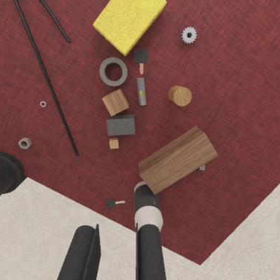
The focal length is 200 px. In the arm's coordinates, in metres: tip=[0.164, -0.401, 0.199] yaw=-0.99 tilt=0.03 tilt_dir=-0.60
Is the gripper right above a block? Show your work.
Block: pixel (120, 124)
Going straight down, the gripper lands at: (127, 122)
Gap right in the picture ≈ -0.012 m
Gap up in the picture ≈ -0.006 m
Picture right, in the arm's axes = (cos(yaw), sin(yaw)) = (cos(-0.99), sin(-0.99)) = (0.549, -0.836)
Picture up, in the arm's axes = (-sin(yaw), cos(yaw)) = (0.836, 0.549)
Move = gap right × picture right + gap up × picture up = -0.012 × (0.549, -0.836) + (-0.006) × (0.836, 0.549) = (-0.012, 0.007) m
Target = tip + move = (0.164, -0.401) + (-0.012, 0.007) = (0.152, -0.394) m
Distance to move = √((-0.012)² + 0.007²) = 0.014 m
Lined up (within 0.02 m)? 0.014 < 0.02, so yes
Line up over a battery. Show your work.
Battery: pixel (141, 91)
Going straight down, the gripper lands at: (127, 122)
Gap right in the picture ≈ 0.028 m
Gap up in the picture ≈ 0.052 m
Picture right, in the arm's axes = (cos(yaw), sin(yaw)) = (cos(-0.99), sin(-0.99)) = (0.549, -0.836)
Picture up, in the arm's axes = (-sin(yaw), cos(yaw)) = (0.836, 0.549)
Move = gap right × picture right + gap up × picture up = 0.028 × (0.549, -0.836) + 0.052 × (0.836, 0.549) = (0.059, 0.005) m
Target = tip + move = (0.164, -0.401) + (0.059, 0.005) = (0.223, -0.396) m
Distance to move = √(0.059² + 0.005²) = 0.059 m
Lined up before moving (within 0.02 m)? 0.059 ≥ 0.02, so no
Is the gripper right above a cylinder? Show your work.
Cylinder: pixel (180, 95)
Going straight down, the gripper lands at: (127, 122)
Gap right in the picture ≈ 0.092 m
Gap up in the picture ≈ 0.047 m
Picture right, in the arm's axes = (cos(yaw), sin(yaw)) = (cos(-0.99), sin(-0.99)) = (0.549, -0.836)
Picture up, in the arm's axes = (-sin(yaw), cos(yaw)) = (0.836, 0.549)
Move = gap right × picture right + gap up × picture up = 0.092 × (0.549, -0.836) + 0.047 × (0.836, 0.549) = (0.090, -0.051) m
Target = tip + move = (0.164, -0.401) + (0.090, -0.051) = (0.254, -0.452) m
Distance to move = √(0.090² + (-0.051)²) = 0.103 m
Lined up (within 0.02 m)? 0.103 ≥ 0.02, so no
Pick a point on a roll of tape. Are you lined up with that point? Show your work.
Roll of tape: pixel (103, 71)
Going straight down, the gripper lands at: (127, 122)
Gap right in the picture ≈ -0.040 m
Gap up in the picture ≈ 0.086 m
Picture right, in the arm's axes = (cos(yaw), sin(yaw)) = (cos(-0.99), sin(-0.99)) = (0.549, -0.836)
Picture up, in the arm's axes = (-sin(yaw), cos(yaw)) = (0.836, 0.549)
Move = gap right × picture right + gap up × picture up = -0.040 × (0.549, -0.836) + 0.086 × (0.836, 0.549) = (0.050, 0.081) m
Target = tip + move = (0.164, -0.401) + (0.050, 0.081) = (0.214, -0.320) m
Distance to move = √(0.050² + 0.081²) = 0.095 m
Lined up (within 0.02 m)? 0.095 ≥ 0.02, so no
